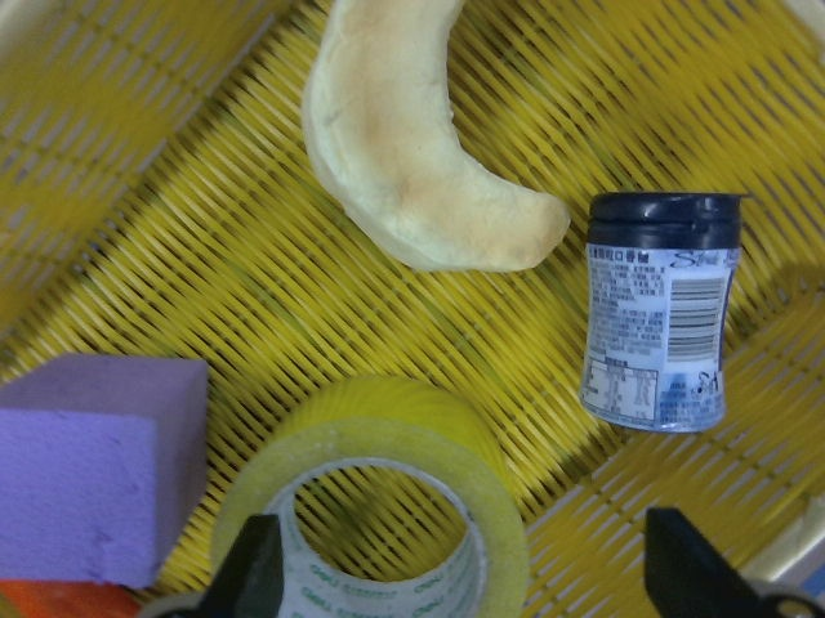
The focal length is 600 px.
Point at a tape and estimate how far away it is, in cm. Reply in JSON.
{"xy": [396, 424], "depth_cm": 19.6}
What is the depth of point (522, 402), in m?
0.246
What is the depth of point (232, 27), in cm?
21.4
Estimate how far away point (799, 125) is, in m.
0.193
